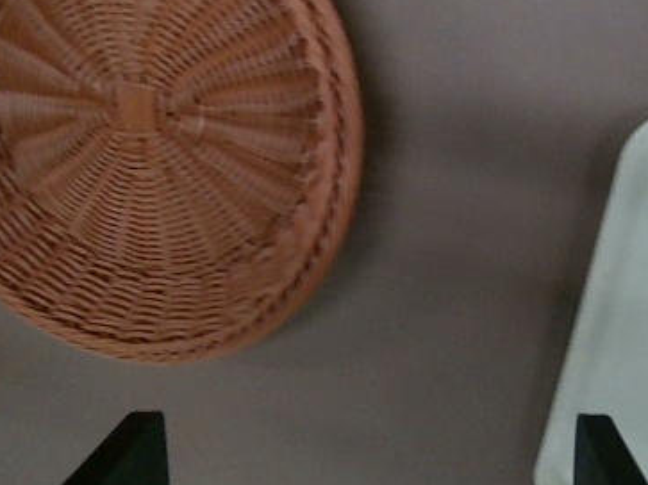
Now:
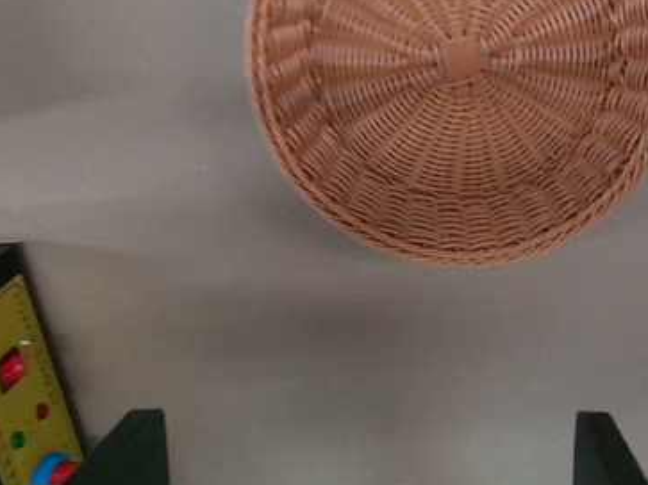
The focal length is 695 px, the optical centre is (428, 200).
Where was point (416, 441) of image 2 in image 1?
out of view
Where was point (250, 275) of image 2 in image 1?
out of view
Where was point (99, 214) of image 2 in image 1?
out of view
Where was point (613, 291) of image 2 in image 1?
[277, 436]
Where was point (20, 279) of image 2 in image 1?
out of view
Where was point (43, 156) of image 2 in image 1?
out of view
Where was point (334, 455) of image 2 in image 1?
out of view
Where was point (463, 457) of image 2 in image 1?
out of view
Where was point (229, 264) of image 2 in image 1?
out of view
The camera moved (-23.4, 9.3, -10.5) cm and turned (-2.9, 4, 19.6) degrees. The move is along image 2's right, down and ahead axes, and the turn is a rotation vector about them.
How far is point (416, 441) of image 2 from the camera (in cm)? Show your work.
Same point in image 1: out of view, so can't triangulate
Estimated depth: about 64.1 cm
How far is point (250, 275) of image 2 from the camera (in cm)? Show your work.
Same point in image 1: out of view, so can't triangulate
Estimated depth: about 58.2 cm
